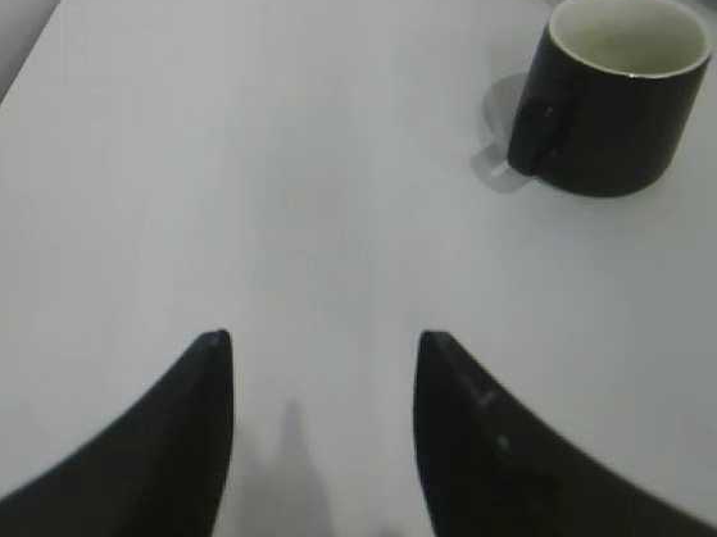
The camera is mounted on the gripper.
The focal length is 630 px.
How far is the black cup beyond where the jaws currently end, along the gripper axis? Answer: 27.9 centimeters.
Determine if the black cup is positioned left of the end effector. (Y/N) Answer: N.
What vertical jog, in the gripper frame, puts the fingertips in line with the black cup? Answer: 2.4 centimeters up.
